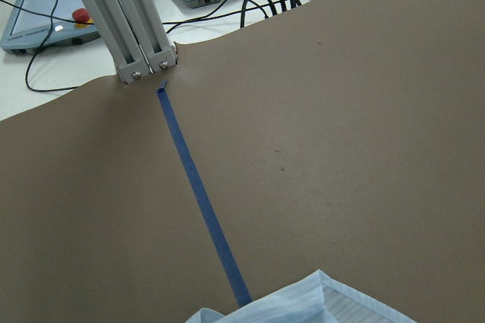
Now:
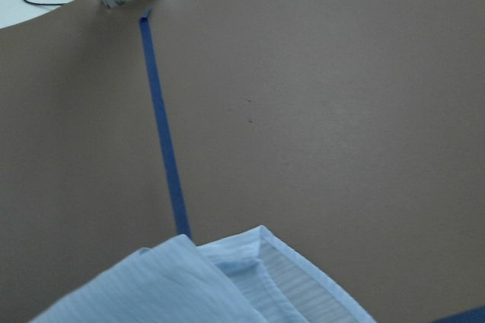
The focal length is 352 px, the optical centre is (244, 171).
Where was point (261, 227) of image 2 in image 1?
[318, 272]
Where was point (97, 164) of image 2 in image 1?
[135, 230]
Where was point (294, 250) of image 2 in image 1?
[356, 290]
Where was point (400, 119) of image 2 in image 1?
[426, 149]
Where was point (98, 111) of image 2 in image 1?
[128, 178]
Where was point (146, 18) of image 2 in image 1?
[163, 89]
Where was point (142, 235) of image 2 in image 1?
[194, 296]
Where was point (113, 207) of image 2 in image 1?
[158, 272]
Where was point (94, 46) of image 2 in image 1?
[115, 118]
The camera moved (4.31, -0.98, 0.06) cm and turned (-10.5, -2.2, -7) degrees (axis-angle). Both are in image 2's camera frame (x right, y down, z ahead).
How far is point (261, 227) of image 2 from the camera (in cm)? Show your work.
Same point in image 1: (318, 272)
Lens distortion: small
Without the rotation = (318, 272) rotated by (10.5, 2.2, 7) degrees = (321, 214)
Parallax in x = 321 - 261 = 60 px
Pixels from centre = 321 - 244 = 77 px
Depth = (focal length * move right - pixels from centre * move ahead) / parallax = (352 * 4.31 - 77 * 0.06) / 60 = (1517.12 - 4.62) / 60 = 1512.5 / 60 = 25.2 cm
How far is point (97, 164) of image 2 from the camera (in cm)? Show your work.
Same point in image 1: (135, 230)
Lens distortion: small
Without the rotation = (135, 230) rotated by (10.5, 2.2, 7) degrees = (148, 152)
Parallax in x = 148 - 97 = 51 px
Pixels from centre = 148 - 244 = -96 px
Depth = (focal length * move right - pixels from centre * move ahead) / parallax = (352 * 4.31 - (-96) * 0.06) / 51 = (1517.12 - (-5.76)) / 51 = 1522.88 / 51 = 29.9 cm
